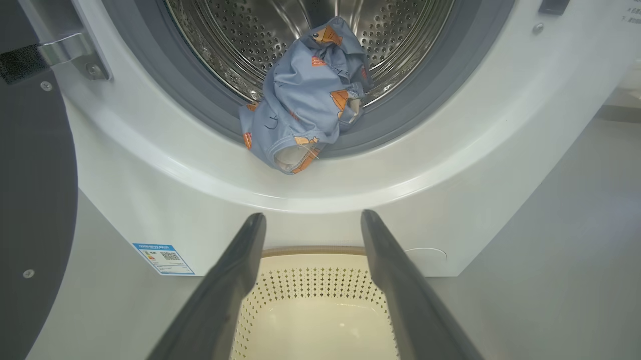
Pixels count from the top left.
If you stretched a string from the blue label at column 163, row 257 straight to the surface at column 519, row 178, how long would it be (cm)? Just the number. 53.9
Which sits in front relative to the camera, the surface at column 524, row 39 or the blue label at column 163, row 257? surface at column 524, row 39
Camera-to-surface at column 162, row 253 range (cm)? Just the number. 40.1
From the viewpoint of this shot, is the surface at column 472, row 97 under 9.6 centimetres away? No
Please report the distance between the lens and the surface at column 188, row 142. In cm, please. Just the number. 27.4
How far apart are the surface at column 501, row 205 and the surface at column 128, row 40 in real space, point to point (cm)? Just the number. 45.2
